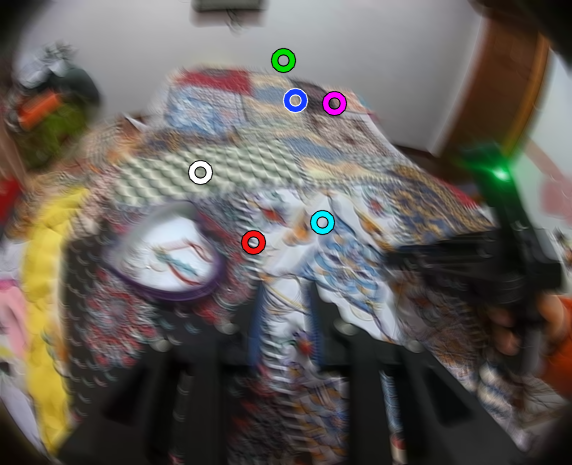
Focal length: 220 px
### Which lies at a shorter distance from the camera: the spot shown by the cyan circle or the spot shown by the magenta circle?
the spot shown by the cyan circle

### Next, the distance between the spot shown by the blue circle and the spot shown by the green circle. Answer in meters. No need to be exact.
about 0.86m

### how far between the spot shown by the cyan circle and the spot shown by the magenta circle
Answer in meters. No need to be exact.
about 0.62m

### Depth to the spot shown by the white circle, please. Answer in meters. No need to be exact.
about 0.26m

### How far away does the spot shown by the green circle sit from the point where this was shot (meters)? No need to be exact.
about 1.11m

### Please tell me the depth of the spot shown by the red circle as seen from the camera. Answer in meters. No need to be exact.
about 0.22m

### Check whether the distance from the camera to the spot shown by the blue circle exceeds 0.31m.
yes

